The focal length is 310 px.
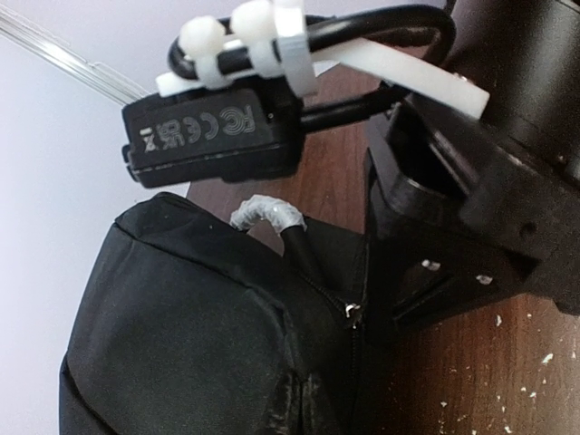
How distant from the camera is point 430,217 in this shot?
66 mm

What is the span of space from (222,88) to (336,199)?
25.1 centimetres

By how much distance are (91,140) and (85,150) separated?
29 mm

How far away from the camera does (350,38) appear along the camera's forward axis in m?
0.05

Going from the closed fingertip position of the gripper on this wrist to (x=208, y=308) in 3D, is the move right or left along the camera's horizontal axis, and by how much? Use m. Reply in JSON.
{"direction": "left", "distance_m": 0.040}

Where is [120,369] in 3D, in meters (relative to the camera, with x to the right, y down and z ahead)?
(-0.089, 0.071, 0.123)

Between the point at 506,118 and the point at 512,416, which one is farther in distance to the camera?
the point at 512,416

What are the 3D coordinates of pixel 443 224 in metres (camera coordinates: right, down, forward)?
(0.034, -0.001, 0.067)

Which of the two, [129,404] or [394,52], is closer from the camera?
[394,52]

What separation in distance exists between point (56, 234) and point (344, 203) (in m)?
0.53

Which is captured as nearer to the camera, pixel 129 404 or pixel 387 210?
pixel 387 210

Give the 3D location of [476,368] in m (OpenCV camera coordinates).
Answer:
(0.111, 0.088, 0.153)

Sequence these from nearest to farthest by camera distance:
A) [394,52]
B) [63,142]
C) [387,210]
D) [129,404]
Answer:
[394,52] < [387,210] < [129,404] < [63,142]

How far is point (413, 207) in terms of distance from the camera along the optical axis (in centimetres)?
6.6

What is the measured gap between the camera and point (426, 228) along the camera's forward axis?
68mm

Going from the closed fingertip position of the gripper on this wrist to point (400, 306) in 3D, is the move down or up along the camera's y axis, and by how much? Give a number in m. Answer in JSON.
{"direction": "up", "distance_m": 0.019}

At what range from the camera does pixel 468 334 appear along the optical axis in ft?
0.55

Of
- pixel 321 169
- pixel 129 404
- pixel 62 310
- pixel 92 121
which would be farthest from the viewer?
pixel 92 121

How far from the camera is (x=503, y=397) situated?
13.3 cm

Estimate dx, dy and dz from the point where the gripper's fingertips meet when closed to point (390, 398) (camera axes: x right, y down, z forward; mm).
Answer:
(63, 67, 91)

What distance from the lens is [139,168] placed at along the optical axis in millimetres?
73

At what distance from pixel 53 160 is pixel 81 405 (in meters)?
0.56

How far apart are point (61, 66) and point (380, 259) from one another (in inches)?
30.86

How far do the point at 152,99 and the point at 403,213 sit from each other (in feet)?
0.22

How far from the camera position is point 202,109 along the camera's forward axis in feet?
0.21

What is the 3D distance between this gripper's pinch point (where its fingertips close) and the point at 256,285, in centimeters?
4.7

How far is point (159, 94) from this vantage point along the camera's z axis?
0.208 ft
